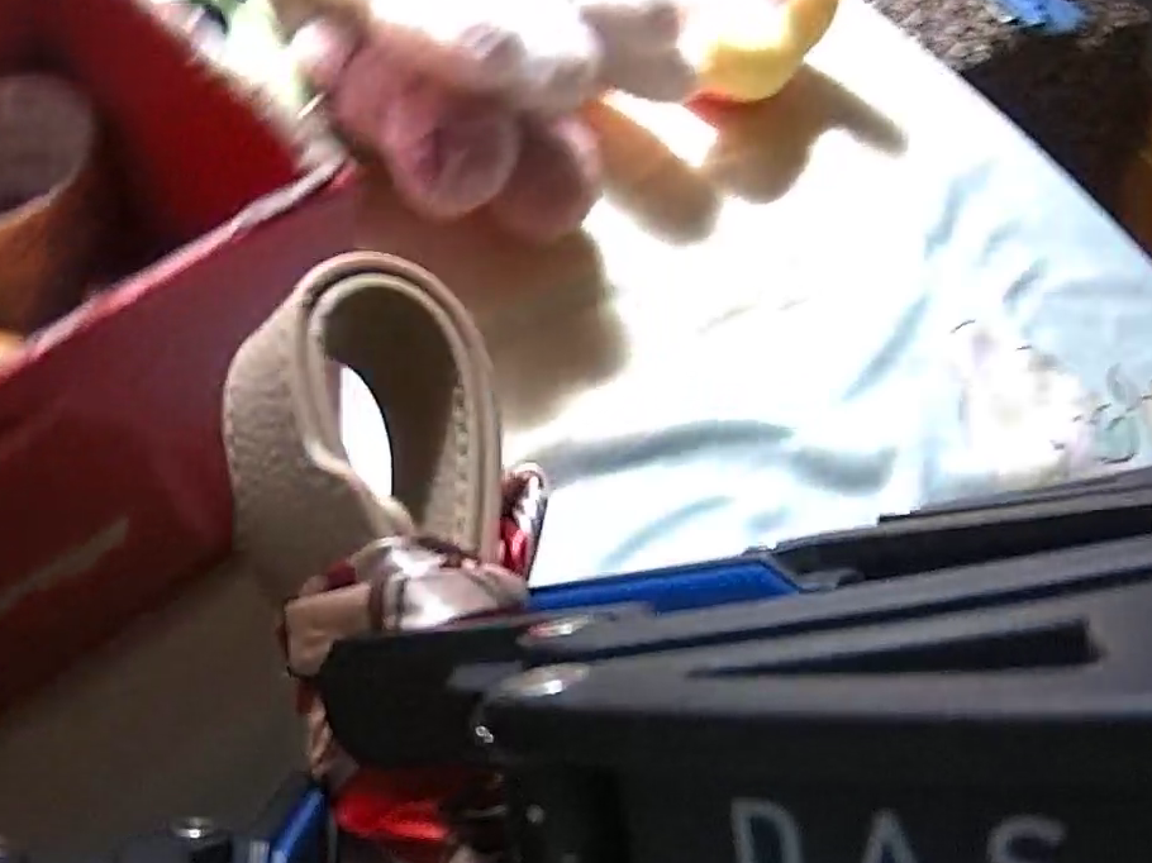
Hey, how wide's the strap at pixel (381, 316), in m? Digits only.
0.043
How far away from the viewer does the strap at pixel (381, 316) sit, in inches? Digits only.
5.7
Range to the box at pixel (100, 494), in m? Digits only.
0.201
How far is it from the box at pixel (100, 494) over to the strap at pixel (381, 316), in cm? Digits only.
9.2
